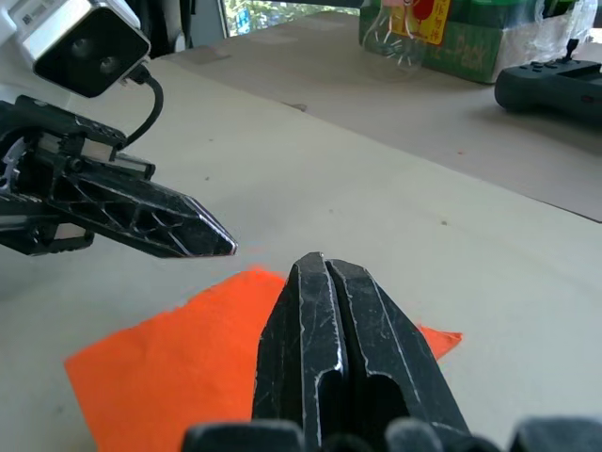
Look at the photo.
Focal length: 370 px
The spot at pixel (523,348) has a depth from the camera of 16 cm.
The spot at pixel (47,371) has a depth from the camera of 17 cm.
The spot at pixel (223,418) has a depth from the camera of 14 cm.
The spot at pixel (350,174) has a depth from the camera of 28 cm.
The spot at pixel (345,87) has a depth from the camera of 43 cm.
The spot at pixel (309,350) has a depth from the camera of 6 cm.
